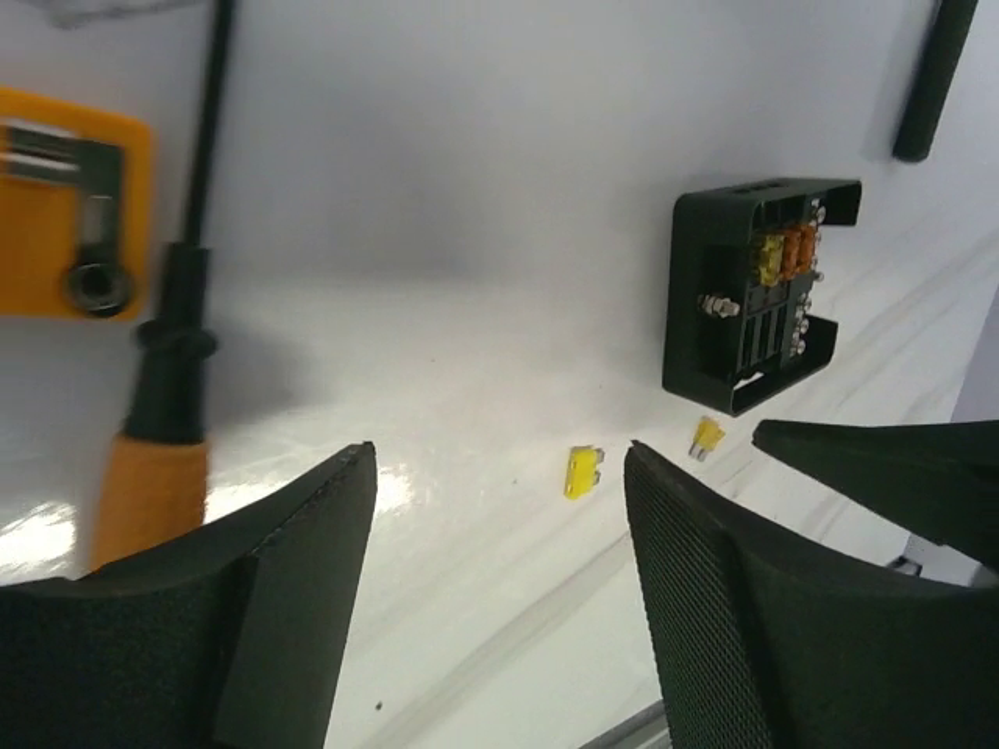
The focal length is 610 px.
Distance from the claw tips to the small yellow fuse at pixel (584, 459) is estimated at 10.1 centimetres.
